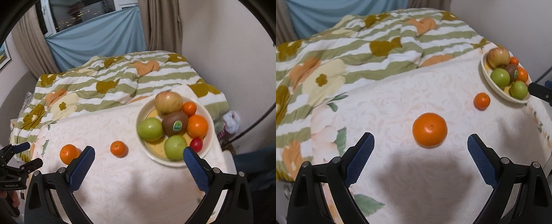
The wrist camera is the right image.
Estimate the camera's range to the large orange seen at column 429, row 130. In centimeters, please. The distance from the camera to the large orange seen at column 429, row 130 is 18.9 cm.
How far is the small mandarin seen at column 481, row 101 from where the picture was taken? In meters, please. From the viewpoint of this photo, the small mandarin seen at column 481, row 101 is 0.235 m away.
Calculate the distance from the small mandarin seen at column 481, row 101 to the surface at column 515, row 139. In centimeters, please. The distance of the small mandarin seen at column 481, row 101 from the surface at column 515, row 139 is about 13.5 cm.
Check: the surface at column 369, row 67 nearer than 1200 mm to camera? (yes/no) Yes.
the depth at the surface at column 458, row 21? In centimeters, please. The distance from the camera to the surface at column 458, row 21 is 76.8 cm.
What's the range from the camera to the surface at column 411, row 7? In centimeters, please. The distance between the lens and the surface at column 411, row 7 is 100.8 cm.
